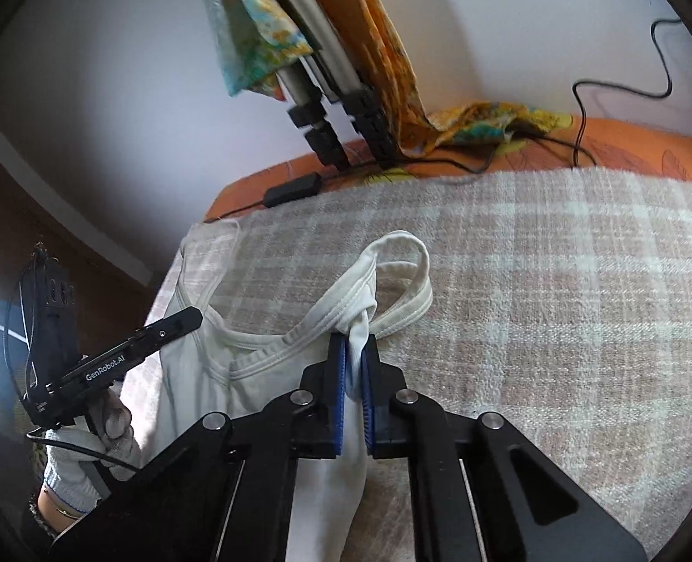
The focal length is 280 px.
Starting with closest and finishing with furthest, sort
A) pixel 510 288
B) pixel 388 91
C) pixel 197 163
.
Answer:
1. pixel 510 288
2. pixel 388 91
3. pixel 197 163

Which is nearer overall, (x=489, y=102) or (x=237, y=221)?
(x=489, y=102)

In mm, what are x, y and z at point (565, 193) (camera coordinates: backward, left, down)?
(-126, -134, -52)

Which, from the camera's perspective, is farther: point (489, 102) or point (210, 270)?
point (210, 270)

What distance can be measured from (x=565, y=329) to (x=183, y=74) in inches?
16.39

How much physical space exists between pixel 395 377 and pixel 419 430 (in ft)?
0.093

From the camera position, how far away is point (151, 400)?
0.226 m

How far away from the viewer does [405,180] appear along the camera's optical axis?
0.198m

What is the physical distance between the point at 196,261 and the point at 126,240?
1097 millimetres

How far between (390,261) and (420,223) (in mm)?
36

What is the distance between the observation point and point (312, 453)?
0.066m

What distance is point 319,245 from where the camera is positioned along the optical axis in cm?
20.6

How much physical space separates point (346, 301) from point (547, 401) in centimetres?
10.5

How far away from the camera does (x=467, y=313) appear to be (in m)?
0.128

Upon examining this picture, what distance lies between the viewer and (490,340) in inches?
4.56

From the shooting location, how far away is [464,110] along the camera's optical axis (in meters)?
0.187

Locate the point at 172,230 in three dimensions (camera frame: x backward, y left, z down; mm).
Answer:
(-679, 492, -140)

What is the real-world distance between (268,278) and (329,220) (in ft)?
0.217

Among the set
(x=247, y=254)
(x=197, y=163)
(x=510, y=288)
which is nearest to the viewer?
(x=510, y=288)

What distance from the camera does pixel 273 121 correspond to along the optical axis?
275 millimetres

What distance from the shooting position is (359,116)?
0.181 meters

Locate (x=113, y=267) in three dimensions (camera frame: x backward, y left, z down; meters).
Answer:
(-1.093, 1.219, -0.056)

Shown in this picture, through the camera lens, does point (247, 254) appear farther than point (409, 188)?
Yes
